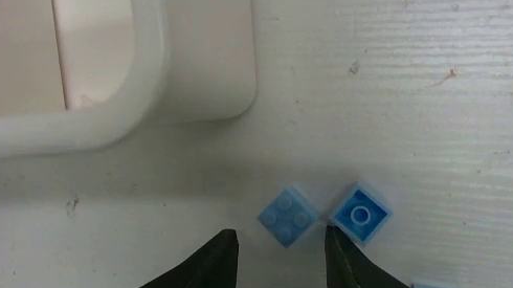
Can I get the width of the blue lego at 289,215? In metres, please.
Roughly 0.019 m.
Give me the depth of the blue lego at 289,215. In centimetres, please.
Roughly 15.4 cm.
